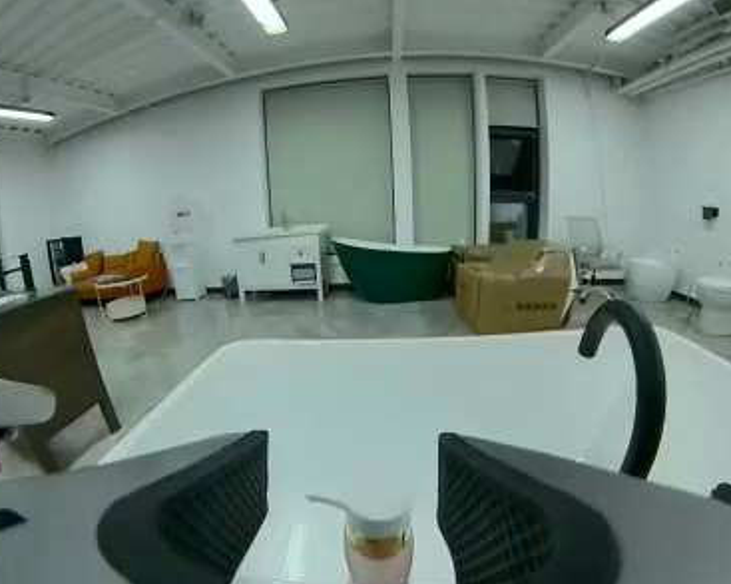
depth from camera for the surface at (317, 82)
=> about 10.3 feet
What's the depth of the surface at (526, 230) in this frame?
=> about 11.7 feet
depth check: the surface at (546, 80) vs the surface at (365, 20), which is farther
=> the surface at (546, 80)
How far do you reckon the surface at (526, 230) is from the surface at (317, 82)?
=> about 10.3 feet
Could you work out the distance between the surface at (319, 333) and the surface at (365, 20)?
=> about 10.0 feet
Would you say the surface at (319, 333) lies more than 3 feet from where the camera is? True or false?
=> true
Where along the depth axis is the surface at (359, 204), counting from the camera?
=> about 11.6 feet
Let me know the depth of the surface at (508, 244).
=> about 8.6 feet
